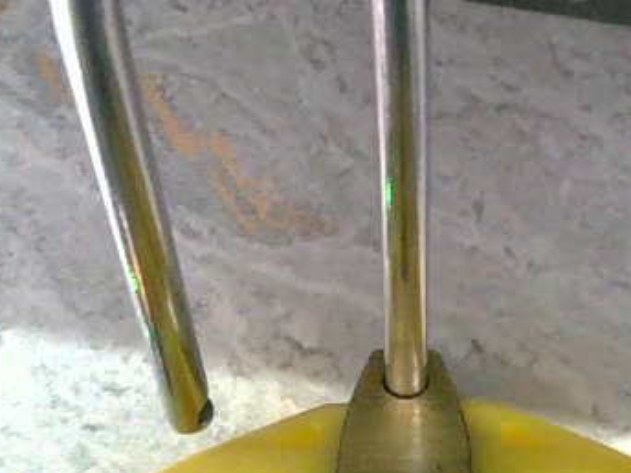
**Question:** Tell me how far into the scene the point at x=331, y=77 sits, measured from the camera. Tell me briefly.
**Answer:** Approximately 9.5 cm.

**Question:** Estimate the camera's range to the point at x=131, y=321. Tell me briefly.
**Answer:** 10.1 cm.

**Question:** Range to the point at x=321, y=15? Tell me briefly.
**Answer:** 9.5 cm.

